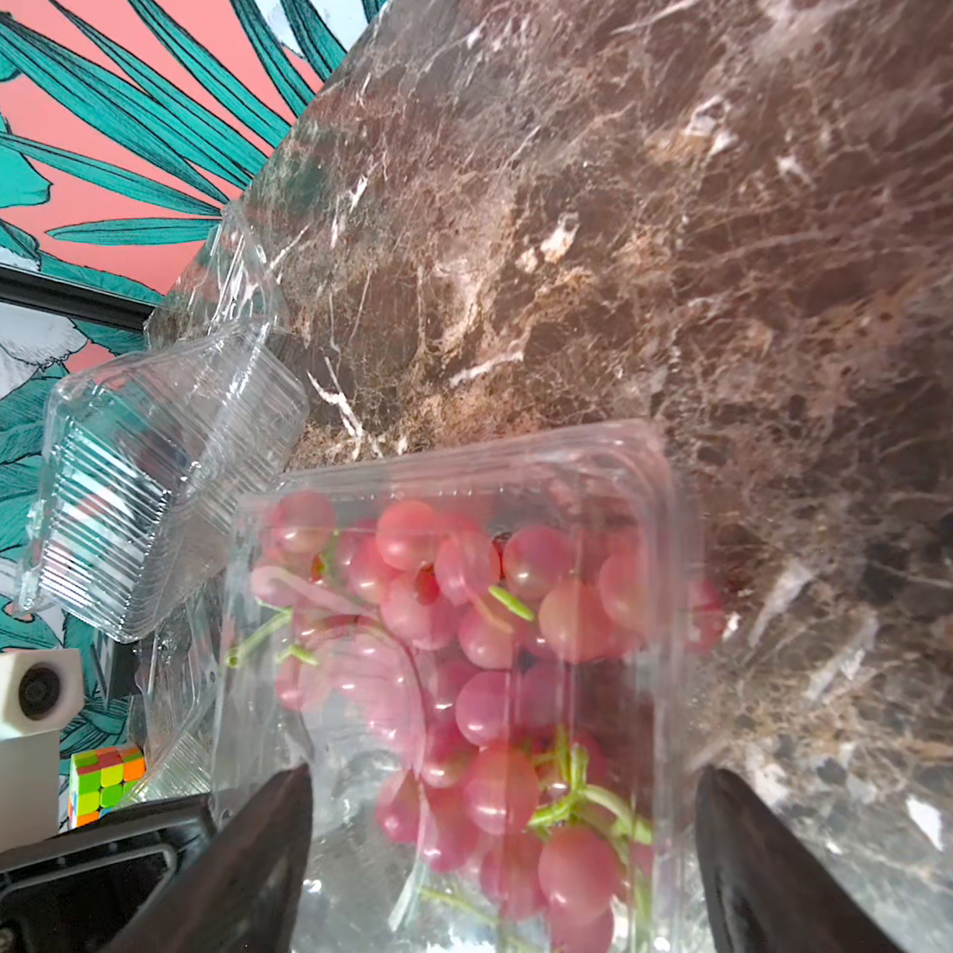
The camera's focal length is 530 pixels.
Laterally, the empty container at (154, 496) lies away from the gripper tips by 15.8 cm to the left.
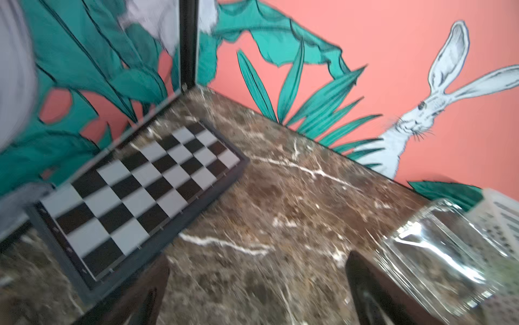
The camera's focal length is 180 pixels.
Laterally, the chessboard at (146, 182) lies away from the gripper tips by 14.9 cm to the left.
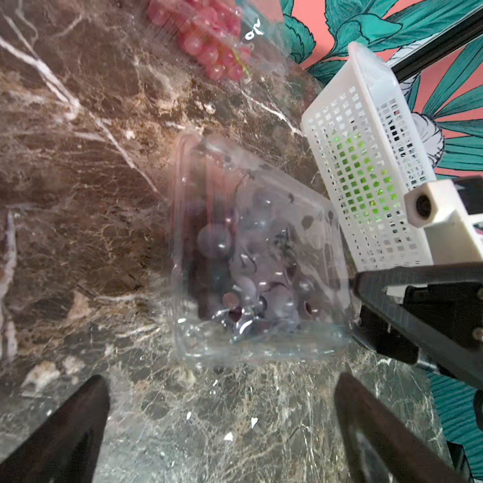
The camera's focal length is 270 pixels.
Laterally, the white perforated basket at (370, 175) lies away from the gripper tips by 19.5 cm to the right.
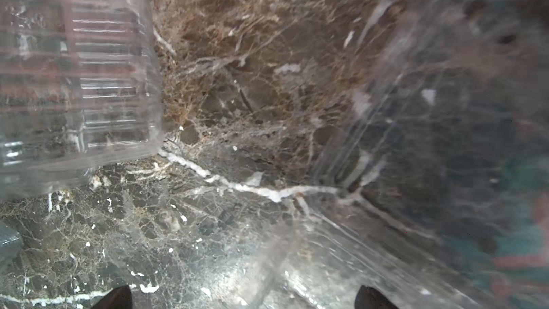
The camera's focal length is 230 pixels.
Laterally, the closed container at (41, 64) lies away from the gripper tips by 20.4 cm to the left.
